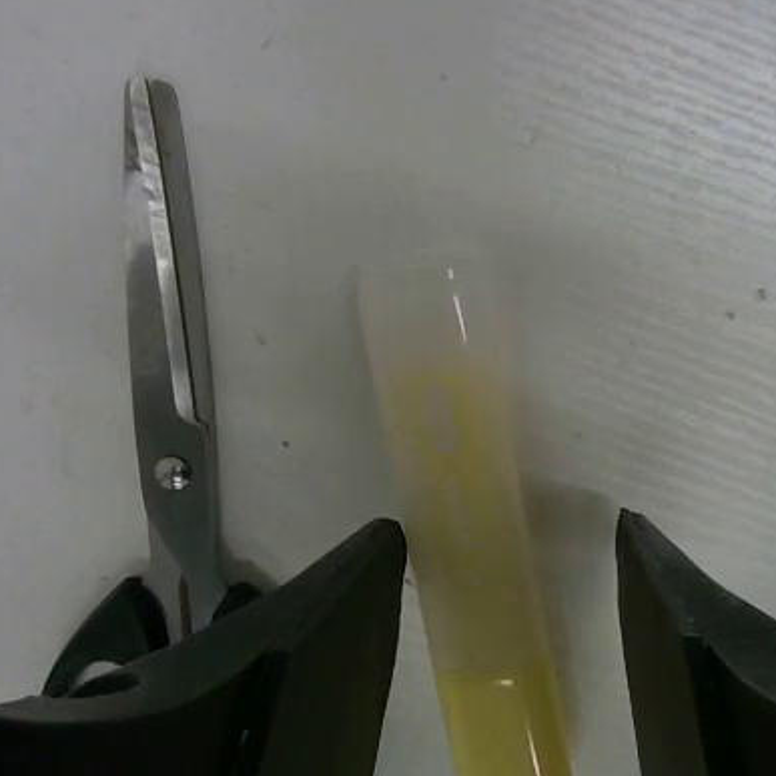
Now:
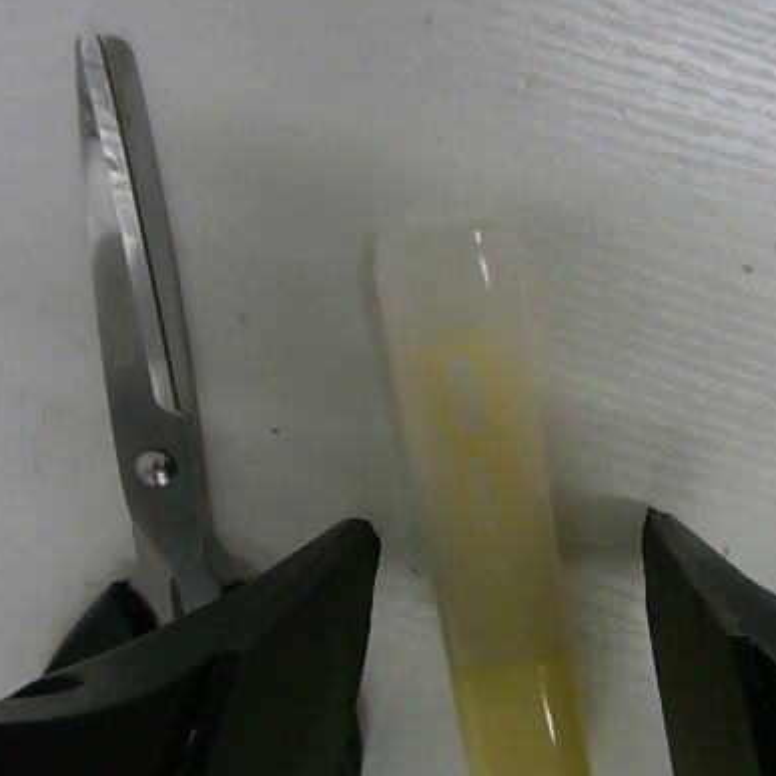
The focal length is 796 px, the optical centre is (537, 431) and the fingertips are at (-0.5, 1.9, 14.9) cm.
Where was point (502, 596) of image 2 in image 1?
[481, 607]
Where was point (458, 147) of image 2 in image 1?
[464, 191]
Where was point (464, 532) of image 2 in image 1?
[445, 544]
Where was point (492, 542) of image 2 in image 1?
[469, 555]
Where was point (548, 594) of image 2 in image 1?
[525, 607]
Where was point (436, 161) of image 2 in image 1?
[443, 203]
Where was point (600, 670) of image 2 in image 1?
[582, 671]
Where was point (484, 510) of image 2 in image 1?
[460, 525]
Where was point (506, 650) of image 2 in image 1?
[484, 660]
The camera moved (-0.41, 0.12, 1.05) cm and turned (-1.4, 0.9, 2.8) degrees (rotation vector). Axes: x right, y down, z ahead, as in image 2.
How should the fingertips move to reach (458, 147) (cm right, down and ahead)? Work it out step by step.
Match in image 1: (464, 191)
Lens distortion: small
With the camera's turn undone = (464, 191) rotated by (1.4, -0.9, -2.8) degrees = (439, 173)
Disparity in y = 173 − 147 = 26 px
Pixels from centre = 173 − 431 = -258 px
Depth = (focal length × move down − pixels from centre × move ahead) / disparity = (796 × 0.12 − (-258) × 1.05) / 26 = (95.52 − (-270.9)) / 26 = 366.42 / 26 = 14.1 cm
Right of the camera = (x − centre x) × depth / focal length = (458 − 537) × 14.1 / 796 = -1.4 cm
Down from the camera = (y − centre y) × depth / focal length = (147 − 431) × 14.1 / 796 = -5.0 cm
Offset = (right, down, depth) − fingertips = (-1.4, -5.0, 14.1) − (-0.5, 1.9, 14.9) = (-0.9, -6.9, -0.8) cm
Would the fingertips close on that exact spot? no
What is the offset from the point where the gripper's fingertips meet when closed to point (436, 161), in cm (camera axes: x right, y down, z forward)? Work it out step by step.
Match in image 1: (443, 203)
Lens distortion: small
With the camera's turn undone = (443, 203) rotated by (1.4, -0.9, -2.8) degrees = (418, 187)
Disparity in y = 187 − 161 = 26 px
Pixels from centre = 187 − 431 = -244 px
Depth = (focal length × move down − pixels from centre × move ahead) / disparity = (796 × 0.12 − (-244) × 1.05) / 26 = (95.52 − (-256.2)) / 26 = 351.72 / 26 = 13.5 cm
Right of the camera = (x − centre x) × depth / focal length = (436 − 537) × 13.5 / 796 = -1.7 cm
Down from the camera = (y − centre y) × depth / focal length = (161 − 431) × 13.5 / 796 = -4.6 cm
Offset = (right, down, depth) − fingertips = (-1.7, -4.6, 13.5) − (-0.5, 1.9, 14.9) = (-1.2, -6.5, -1.4) cm
Would the fingertips close on that exact spot? no
